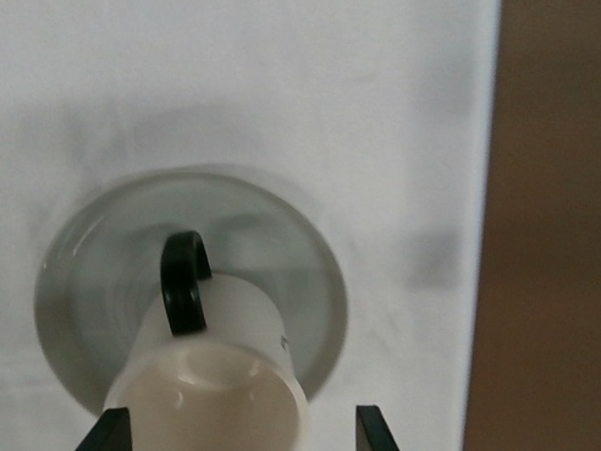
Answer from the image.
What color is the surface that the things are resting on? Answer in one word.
White
Looking at this photo, what's the depth of the plate at (77, 309)? (Unit: cm)
27.3 cm
Can you tell how far the spot at (525, 270) is from the camera? (Unit: cm)
30.3 cm
How far back from the lens is the mug at (216, 413)? (Unit: cm)
27.3 cm
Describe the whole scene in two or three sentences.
A white mug with a black handle lies on its side on a round, pale gray plate, with its open end facing the camera. The plate is on a white surface, and there is a plain brown area along the right side. Two dark gripper tips show at the bottom edge.
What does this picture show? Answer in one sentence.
It shows a white mug with a black handle tipped over on a plate, seen from above by a camera near a gripper.
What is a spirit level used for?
It is used to check whether a surface is perfectly horizontal or vertical.
